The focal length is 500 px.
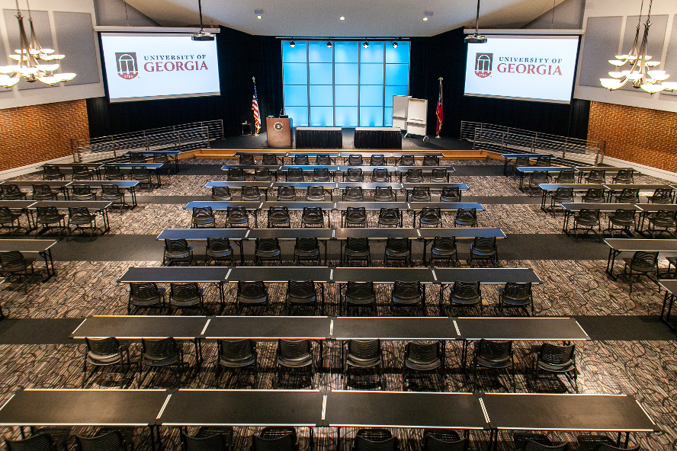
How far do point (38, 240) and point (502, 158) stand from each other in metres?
16.5

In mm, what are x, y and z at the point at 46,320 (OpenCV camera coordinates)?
(-5201, 1688, 8852)

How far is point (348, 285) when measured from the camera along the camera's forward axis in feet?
28.2

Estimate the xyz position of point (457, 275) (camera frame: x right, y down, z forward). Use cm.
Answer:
(208, 87, 870)

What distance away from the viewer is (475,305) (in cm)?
889

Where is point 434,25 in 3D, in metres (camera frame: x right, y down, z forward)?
(4.09, -8.56, 21.30)

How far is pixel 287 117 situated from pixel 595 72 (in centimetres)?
1179

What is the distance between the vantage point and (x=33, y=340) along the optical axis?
831 cm

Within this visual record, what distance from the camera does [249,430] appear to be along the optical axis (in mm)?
6484

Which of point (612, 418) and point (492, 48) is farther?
point (492, 48)

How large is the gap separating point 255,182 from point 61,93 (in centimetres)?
903

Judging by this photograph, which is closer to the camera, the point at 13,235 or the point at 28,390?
the point at 28,390

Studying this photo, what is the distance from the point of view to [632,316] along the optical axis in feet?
29.5

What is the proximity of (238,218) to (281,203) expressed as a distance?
43.2 inches

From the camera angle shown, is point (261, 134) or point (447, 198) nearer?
point (447, 198)

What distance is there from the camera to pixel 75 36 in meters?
17.8

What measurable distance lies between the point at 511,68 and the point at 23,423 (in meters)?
20.3

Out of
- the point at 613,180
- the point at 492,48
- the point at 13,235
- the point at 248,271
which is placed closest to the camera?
the point at 248,271

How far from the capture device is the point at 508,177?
57.8ft

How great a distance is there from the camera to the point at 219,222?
1336cm

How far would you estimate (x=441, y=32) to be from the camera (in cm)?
2269

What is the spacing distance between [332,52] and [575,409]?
21.9 meters

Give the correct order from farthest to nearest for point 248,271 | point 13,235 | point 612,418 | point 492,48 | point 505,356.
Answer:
point 492,48, point 13,235, point 248,271, point 505,356, point 612,418
